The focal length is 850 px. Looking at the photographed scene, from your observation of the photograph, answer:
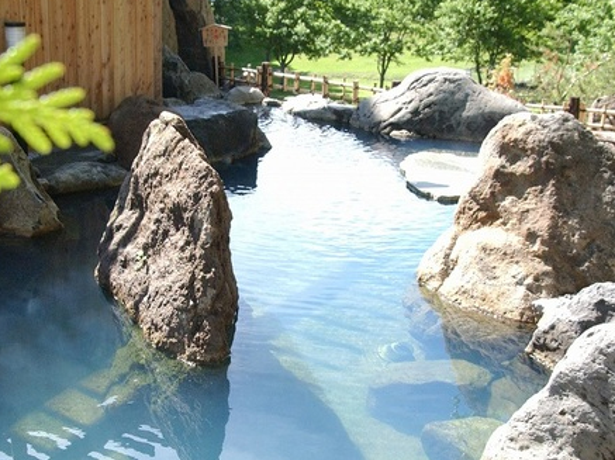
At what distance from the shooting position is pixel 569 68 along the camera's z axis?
77.7ft

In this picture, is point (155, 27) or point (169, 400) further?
point (155, 27)

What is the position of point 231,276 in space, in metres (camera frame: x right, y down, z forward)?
(-0.67, 0.41, 7.42)

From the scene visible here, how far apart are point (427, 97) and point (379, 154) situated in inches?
115

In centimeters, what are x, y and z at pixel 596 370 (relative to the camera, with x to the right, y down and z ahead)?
(176, 86, 527)

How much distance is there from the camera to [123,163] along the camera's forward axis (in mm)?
13376

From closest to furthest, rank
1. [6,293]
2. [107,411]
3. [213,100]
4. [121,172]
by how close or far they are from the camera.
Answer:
[107,411], [6,293], [121,172], [213,100]

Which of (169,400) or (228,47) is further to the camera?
(228,47)

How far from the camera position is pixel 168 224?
25.3 ft

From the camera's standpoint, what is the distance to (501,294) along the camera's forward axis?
8.62m

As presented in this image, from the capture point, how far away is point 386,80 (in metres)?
31.4

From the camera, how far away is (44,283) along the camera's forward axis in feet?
28.8

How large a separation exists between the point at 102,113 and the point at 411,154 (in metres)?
6.23

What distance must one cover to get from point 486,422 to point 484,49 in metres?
21.3

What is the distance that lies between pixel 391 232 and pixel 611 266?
3379mm

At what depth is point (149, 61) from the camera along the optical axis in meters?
15.0

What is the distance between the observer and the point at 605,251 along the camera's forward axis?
8.67 meters

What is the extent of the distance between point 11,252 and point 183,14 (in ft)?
47.5

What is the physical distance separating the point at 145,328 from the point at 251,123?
8.99m

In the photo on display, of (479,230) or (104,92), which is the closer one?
(479,230)

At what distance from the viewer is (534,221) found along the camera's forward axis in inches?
346

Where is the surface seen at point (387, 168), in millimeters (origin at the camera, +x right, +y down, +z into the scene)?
(1444, -1114, 15610)

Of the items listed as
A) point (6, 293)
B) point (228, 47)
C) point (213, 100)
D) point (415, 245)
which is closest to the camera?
point (6, 293)
